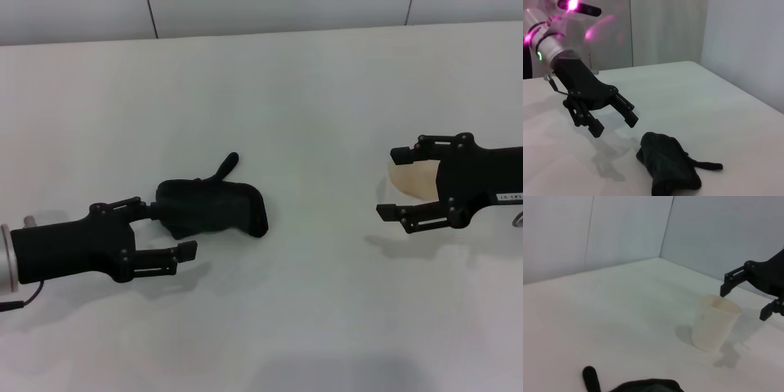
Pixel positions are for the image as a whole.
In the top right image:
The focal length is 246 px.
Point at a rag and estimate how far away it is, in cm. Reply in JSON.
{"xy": [669, 167], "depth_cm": 34.5}
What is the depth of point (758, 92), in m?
0.662
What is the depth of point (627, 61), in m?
1.917
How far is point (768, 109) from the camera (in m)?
0.575
